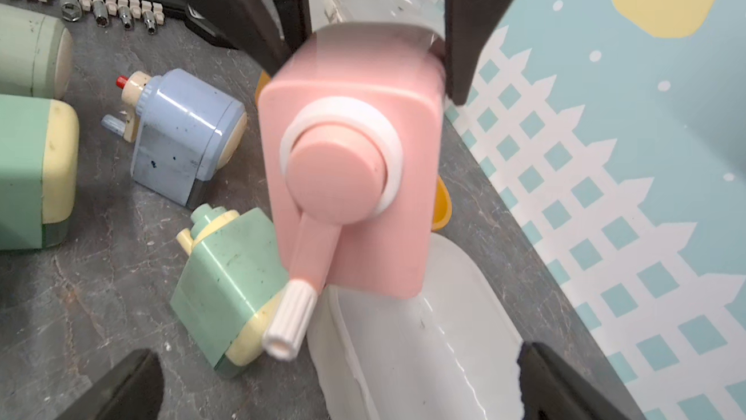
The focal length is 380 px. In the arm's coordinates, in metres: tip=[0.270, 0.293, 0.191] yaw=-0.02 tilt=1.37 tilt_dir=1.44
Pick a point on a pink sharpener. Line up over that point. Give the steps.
Pink sharpener: pixel (350, 106)
Going straight down, the gripper lands: below the picture
Gap right in the picture ~ -0.020 m
Gap up in the picture ~ 0.045 m
Picture right, in the arm's axes = (cos(yaw), sin(yaw)) = (cos(-0.02), sin(-0.02)) = (1.000, -0.020)
Picture up, in the arm's axes = (-sin(yaw), cos(yaw)) = (0.020, 1.000)
Move = gap right * picture right + gap up * picture up = -0.020 * (1.000, -0.020) + 0.045 * (0.020, 1.000) = (-0.019, 0.045) m
Goal = tip + move = (0.270, 0.293) + (-0.019, 0.045) = (0.251, 0.338) m
Length of the move = sqrt((-0.019)**2 + 0.045**2) = 0.049 m
Lined up to begin with (within 0.02 m)? 0.049 >= 0.02, so no
